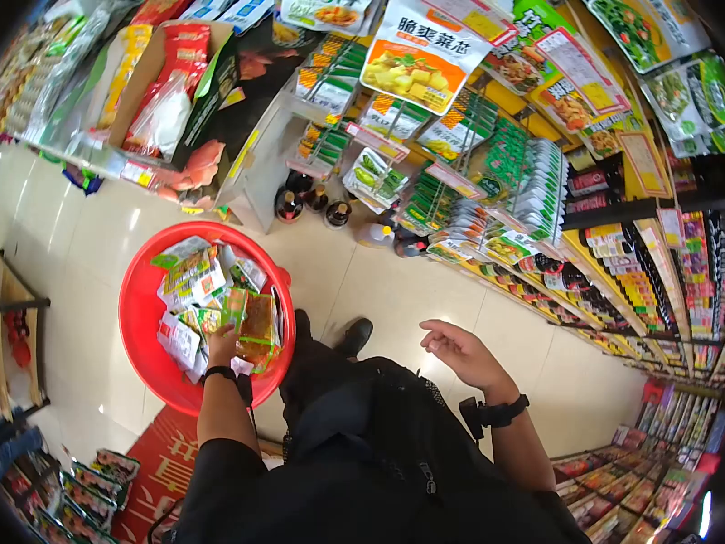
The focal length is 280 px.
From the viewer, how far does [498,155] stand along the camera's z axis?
0.47 metres

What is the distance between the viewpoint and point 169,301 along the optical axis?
669 mm

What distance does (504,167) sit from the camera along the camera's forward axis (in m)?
0.48

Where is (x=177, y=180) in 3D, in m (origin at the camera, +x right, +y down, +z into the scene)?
(-0.331, -0.164, 0.399)

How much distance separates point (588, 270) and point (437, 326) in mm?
665

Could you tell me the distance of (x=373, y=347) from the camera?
1291 millimetres

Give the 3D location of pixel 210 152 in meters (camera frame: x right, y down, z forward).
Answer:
(-0.275, -0.217, 0.418)

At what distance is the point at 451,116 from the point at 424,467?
545 mm

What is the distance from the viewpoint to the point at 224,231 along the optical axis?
0.60m

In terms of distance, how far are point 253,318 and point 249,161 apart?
1.482 feet

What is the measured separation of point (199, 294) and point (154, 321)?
204 millimetres

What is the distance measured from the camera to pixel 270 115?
45.2cm

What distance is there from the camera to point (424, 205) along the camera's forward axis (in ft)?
2.22

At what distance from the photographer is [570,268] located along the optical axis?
88.4cm

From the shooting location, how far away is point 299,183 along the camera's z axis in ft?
3.79

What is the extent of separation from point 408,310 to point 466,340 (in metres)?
1.01

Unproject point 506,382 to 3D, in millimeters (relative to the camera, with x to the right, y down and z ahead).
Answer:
(212, 163, 349)
